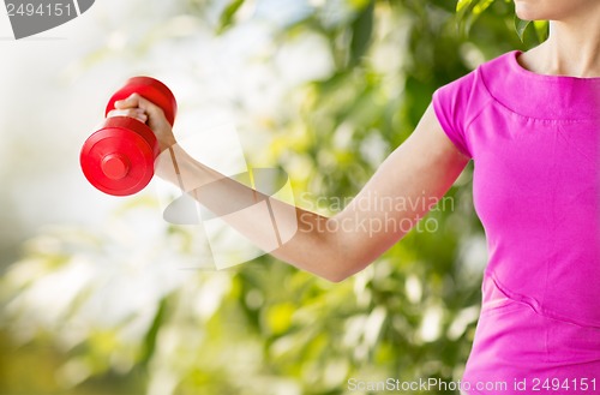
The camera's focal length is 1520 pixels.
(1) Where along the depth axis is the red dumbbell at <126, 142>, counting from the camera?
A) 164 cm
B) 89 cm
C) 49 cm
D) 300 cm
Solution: A
